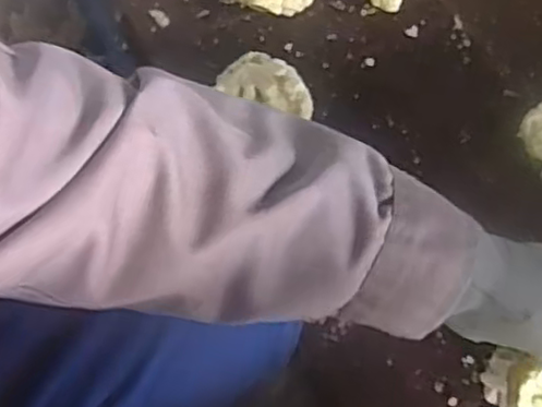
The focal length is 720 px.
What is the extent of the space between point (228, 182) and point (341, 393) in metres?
0.20

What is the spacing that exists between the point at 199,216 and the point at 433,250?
0.386ft

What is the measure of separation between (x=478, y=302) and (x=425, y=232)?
0.153ft

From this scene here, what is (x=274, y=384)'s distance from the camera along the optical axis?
0.77 metres

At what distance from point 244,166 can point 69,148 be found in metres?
0.09

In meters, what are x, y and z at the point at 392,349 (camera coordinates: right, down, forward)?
(0.078, 0.094, 0.488)

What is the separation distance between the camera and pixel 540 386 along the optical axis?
1.317 feet

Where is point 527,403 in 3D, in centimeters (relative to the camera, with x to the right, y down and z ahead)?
(13.5, 10.4, 40.2)

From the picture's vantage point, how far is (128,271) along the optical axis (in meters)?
0.33

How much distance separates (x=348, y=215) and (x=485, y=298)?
8.2 cm

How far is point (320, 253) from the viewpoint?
354 millimetres

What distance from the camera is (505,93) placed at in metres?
0.61

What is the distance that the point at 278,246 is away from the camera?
345mm

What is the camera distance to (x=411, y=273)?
14.38 inches

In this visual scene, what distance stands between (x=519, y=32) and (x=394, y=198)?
35.5 cm

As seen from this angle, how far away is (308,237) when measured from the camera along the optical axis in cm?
35.0

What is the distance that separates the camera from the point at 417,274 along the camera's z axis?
0.37m

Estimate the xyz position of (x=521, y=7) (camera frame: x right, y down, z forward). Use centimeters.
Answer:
(23.1, -18.2, 66.5)
